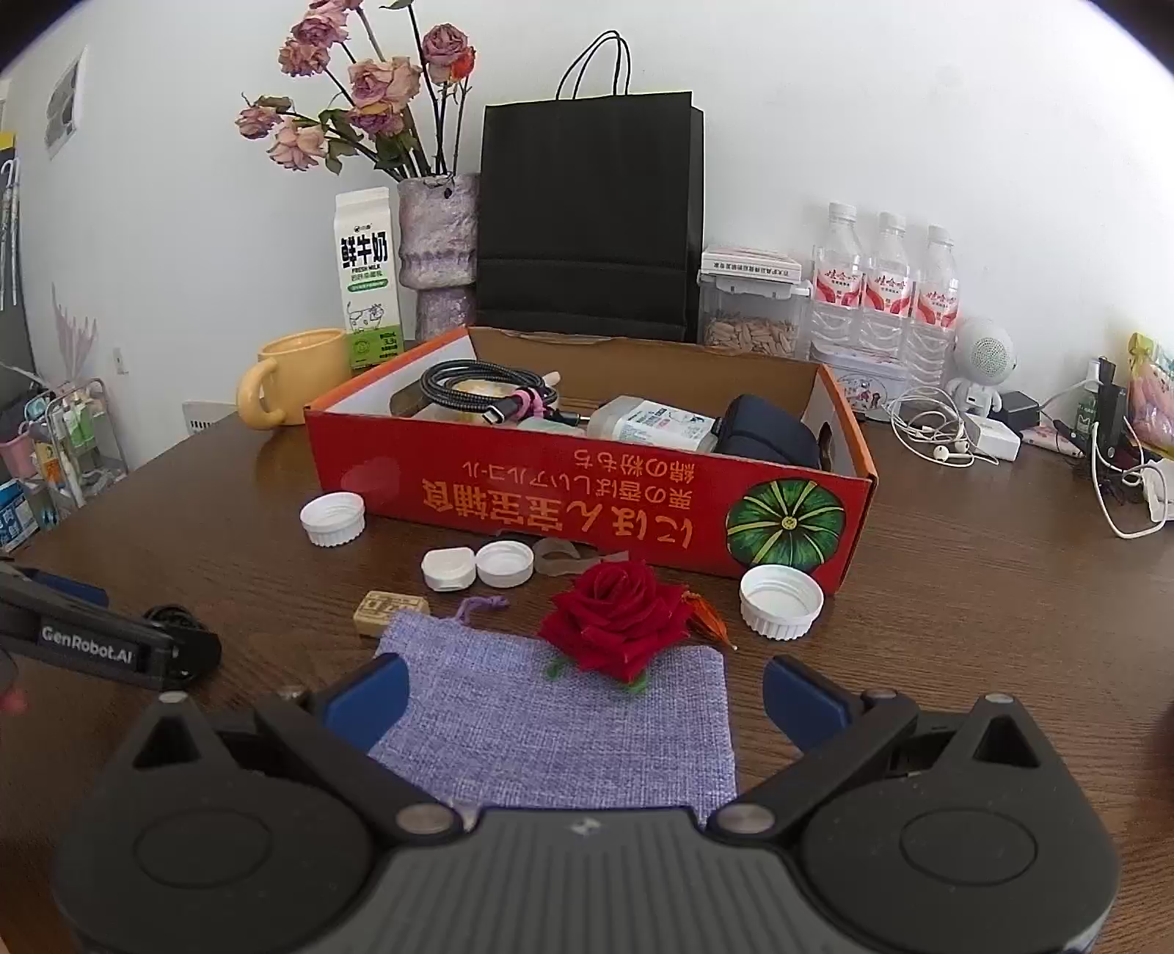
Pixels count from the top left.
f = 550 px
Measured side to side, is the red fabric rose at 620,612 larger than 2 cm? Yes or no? yes
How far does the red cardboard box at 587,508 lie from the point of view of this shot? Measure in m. about 0.28 m
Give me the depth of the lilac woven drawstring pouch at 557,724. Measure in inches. about 8 in
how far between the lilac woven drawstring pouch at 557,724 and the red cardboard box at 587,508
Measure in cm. about 12 cm
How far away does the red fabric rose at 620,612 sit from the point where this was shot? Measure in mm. about 209 mm
